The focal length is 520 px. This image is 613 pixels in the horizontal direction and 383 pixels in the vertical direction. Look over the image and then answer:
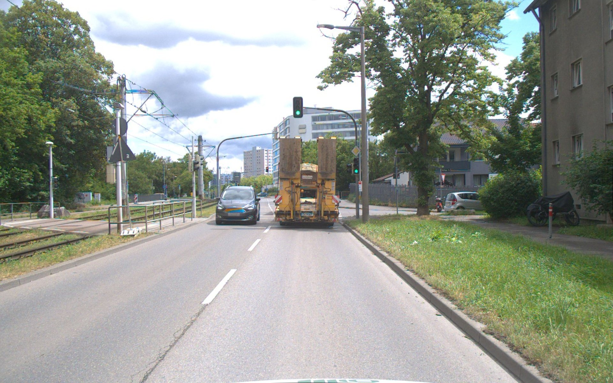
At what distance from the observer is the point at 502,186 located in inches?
893

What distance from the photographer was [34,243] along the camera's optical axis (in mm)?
15409

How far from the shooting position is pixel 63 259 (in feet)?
34.1

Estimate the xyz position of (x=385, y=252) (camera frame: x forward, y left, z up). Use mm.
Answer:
(11895, -1713, -1420)

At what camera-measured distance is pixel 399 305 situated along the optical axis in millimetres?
7077

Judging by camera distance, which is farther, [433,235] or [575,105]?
[575,105]

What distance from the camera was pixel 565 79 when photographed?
2129 centimetres

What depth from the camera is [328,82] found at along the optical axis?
22.3m

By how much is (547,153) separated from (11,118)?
3245 centimetres

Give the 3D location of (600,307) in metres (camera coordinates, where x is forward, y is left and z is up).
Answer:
(5.06, -2.83, -1.12)

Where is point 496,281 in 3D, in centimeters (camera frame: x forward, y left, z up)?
(716, -257, -123)

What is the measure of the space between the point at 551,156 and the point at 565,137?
1.72 meters

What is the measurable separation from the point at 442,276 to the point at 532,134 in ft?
90.8

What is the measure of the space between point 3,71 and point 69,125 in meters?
9.34

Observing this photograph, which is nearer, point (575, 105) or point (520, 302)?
point (520, 302)

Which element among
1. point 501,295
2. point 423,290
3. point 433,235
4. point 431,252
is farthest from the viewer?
point 433,235

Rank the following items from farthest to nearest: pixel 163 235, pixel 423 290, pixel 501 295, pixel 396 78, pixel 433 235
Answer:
1. pixel 396 78
2. pixel 163 235
3. pixel 433 235
4. pixel 423 290
5. pixel 501 295

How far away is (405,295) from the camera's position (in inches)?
304

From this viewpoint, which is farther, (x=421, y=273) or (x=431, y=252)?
(x=431, y=252)

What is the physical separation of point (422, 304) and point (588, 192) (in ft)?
32.1

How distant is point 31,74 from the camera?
38.9 meters

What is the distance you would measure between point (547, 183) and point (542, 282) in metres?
18.8

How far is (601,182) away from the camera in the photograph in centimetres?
1443
